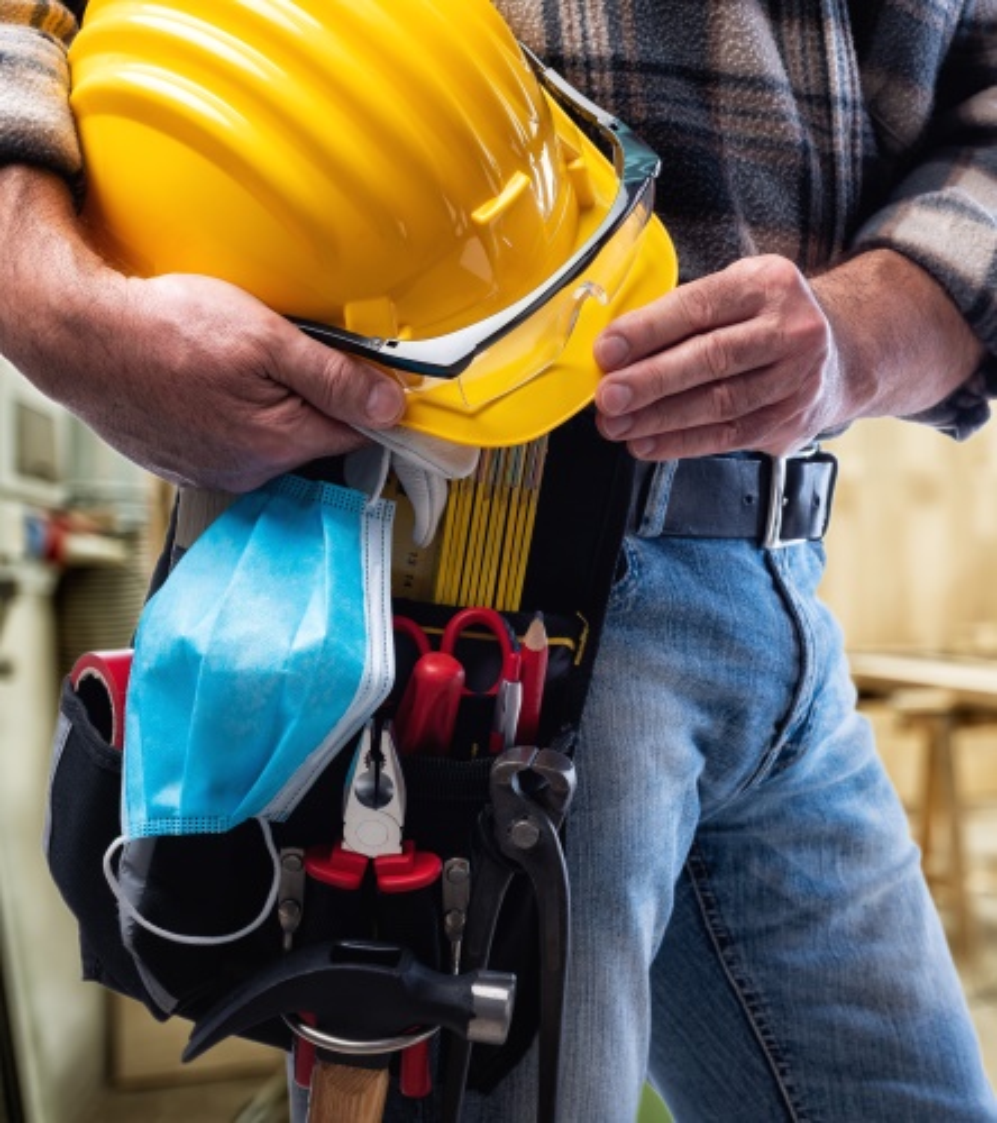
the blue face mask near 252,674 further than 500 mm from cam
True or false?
true
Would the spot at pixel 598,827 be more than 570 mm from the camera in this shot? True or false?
true
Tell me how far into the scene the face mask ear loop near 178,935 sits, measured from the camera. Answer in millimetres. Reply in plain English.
It's 821 mm away.
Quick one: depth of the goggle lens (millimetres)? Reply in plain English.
Close to 843 mm.
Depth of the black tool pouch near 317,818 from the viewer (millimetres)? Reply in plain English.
Roughly 840 mm from the viewpoint.
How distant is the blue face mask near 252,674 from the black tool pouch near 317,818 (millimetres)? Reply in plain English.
It comes to 103 mm.
